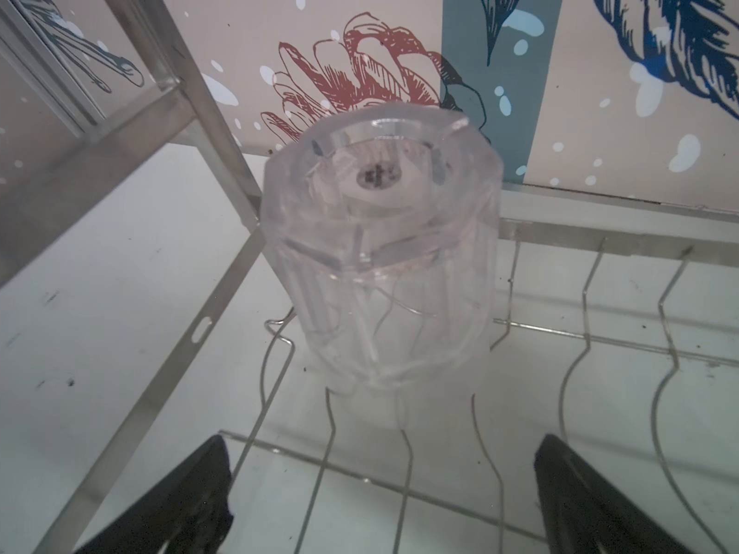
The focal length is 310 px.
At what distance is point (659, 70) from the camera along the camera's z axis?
21.0cm

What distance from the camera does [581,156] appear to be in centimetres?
26.6

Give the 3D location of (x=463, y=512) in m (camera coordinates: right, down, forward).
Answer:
(0.046, 0.106, 0.149)

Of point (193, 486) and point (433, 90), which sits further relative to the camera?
point (433, 90)

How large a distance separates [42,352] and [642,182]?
505 millimetres

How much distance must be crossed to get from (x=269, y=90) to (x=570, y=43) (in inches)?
11.53

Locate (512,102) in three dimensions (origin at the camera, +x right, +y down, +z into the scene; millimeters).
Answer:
(124, -141, 261)

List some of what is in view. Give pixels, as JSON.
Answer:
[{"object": "clear glass", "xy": [384, 259]}]

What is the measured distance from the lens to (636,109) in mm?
229

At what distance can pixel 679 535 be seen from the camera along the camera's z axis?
13.4cm

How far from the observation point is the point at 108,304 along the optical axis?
27.1cm

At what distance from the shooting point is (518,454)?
0.529 ft

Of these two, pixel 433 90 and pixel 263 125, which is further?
pixel 263 125

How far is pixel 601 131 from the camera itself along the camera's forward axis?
248 mm

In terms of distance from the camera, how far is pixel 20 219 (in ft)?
0.284

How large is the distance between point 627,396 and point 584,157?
0.195m

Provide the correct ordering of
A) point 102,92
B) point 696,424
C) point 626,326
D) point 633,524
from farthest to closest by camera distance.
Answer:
point 102,92 → point 626,326 → point 696,424 → point 633,524

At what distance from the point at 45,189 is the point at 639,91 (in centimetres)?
33.8
